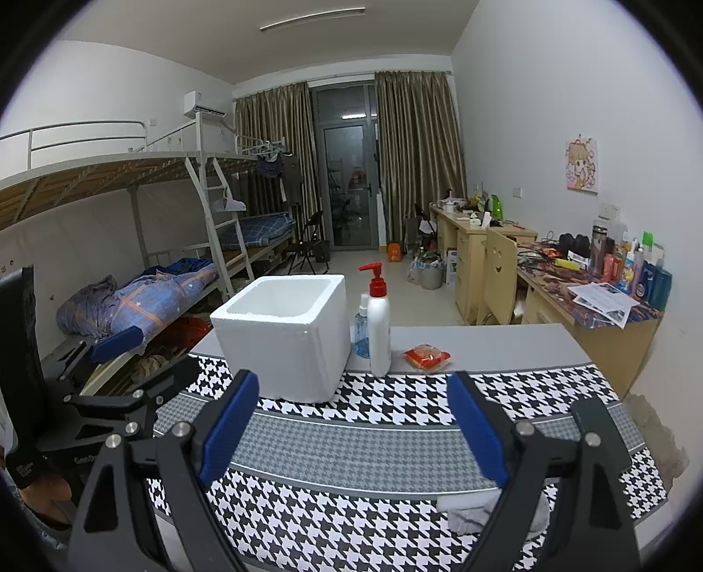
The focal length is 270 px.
Give the depth of the surface at column 529, row 128 relative to the camera. Use centimeters.
=> 136cm.
Give me the range from the camera to the surface at column 541, row 274. Use centimeters.
=> 84cm.
Can you tell how far the surface at column 492, row 115 is from the camera? Use centimeters.
=> 192cm.
I'm checking: the surface at column 353, row 307 further than 600cm from the camera?
=> No.
Out of the surface at column 225, row 265 and the surface at column 374, row 225, which one is the farther away?
=> The surface at column 374, row 225.
how far away is the surface at column 504, row 105 from the camera in this shot
Use centimeters.
=> 162cm.
